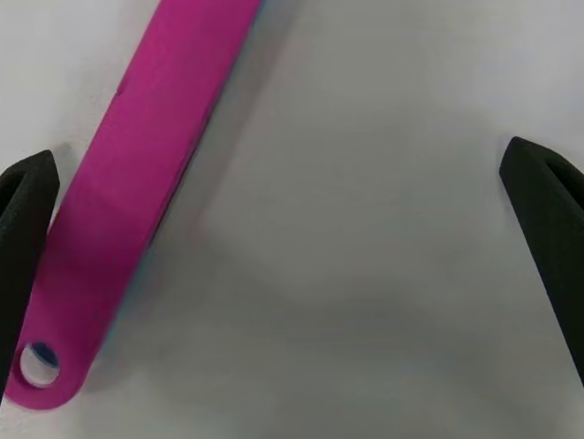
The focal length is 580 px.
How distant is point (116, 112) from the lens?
0.380 ft

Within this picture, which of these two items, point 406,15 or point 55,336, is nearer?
point 55,336

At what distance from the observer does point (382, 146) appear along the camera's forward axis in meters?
0.136

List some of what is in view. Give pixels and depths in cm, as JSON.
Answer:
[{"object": "loose pink strip", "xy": [168, 133], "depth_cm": 11.6}]

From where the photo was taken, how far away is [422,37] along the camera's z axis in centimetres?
13.9

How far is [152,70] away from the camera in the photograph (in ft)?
0.384

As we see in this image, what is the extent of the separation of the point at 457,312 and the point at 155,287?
0.224 feet

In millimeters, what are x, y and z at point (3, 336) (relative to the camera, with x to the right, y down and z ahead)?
(-48, 19, 92)

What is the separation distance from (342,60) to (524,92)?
0.043 m

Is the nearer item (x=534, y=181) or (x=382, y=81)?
(x=534, y=181)

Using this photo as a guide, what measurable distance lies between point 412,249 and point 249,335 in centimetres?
4.2

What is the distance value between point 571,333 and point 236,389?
0.223 ft

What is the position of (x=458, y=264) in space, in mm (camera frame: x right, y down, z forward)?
(37, 10, 135)

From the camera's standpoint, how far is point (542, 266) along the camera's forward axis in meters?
0.114

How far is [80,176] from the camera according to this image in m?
0.115

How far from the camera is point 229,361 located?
0.130 m

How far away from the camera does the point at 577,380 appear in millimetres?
135
